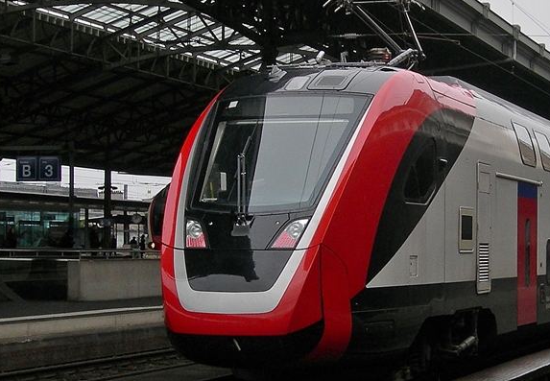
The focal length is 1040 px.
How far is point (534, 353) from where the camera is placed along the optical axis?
14523mm

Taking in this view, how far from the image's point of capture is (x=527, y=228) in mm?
13712

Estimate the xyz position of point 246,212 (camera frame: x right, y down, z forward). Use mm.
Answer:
(-255, 199, 9480)

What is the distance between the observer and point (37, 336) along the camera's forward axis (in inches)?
613

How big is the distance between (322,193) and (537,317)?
246 inches

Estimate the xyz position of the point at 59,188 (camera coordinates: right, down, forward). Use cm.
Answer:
(-1238, -12, 6182)

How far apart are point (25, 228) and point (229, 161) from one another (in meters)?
32.2

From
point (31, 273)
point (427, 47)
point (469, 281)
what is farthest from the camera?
point (427, 47)

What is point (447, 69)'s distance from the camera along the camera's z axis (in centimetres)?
2909

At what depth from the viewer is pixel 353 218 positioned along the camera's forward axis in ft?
30.8

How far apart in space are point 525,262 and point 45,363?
6.99 metres

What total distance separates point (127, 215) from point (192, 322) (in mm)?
35884

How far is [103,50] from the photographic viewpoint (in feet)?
100

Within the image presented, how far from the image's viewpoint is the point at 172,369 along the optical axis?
1394cm

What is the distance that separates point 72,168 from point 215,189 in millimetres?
23978

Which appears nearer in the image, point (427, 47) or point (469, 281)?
point (469, 281)

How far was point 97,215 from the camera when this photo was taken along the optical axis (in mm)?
60481

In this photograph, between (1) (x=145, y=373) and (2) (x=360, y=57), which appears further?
(2) (x=360, y=57)

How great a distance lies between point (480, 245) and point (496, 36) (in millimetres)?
18235

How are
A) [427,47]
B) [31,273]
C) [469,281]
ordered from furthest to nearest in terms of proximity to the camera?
[427,47]
[31,273]
[469,281]

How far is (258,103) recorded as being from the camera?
33.7ft

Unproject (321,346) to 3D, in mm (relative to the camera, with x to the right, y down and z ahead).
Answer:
(408, 1376, 9185)

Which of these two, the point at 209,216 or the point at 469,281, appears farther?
the point at 469,281
